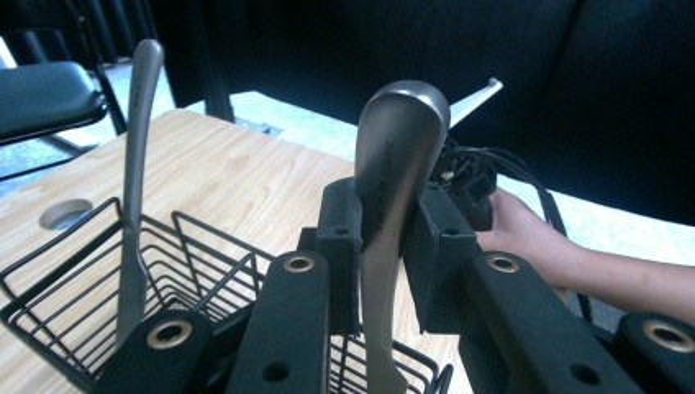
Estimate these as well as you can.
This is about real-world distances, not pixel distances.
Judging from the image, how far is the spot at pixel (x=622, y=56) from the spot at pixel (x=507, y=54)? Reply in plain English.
The distance separating the spot at pixel (x=622, y=56) and the spot at pixel (x=507, y=54) is roughly 27.1 centimeters.
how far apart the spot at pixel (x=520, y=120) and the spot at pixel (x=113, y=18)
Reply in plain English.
The actual distance between the spot at pixel (x=520, y=120) and the spot at pixel (x=113, y=18) is close to 212.5 centimeters.
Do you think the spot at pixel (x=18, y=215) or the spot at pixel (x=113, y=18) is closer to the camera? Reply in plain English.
Of the spot at pixel (x=18, y=215) and the spot at pixel (x=113, y=18), the shallower in depth is the spot at pixel (x=18, y=215).
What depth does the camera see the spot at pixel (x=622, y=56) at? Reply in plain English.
The camera sees the spot at pixel (x=622, y=56) at a depth of 89.3 centimeters.
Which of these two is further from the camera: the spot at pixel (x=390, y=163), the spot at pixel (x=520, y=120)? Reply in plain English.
Out of the spot at pixel (x=390, y=163) and the spot at pixel (x=520, y=120), the one further from the camera is the spot at pixel (x=520, y=120).
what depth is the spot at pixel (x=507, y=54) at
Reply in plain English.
The range from the camera to the spot at pixel (x=507, y=54) is 101.6 centimeters.
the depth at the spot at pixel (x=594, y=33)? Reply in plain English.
Relative to the camera, the spot at pixel (x=594, y=33) sits at a depth of 89.4 centimeters.
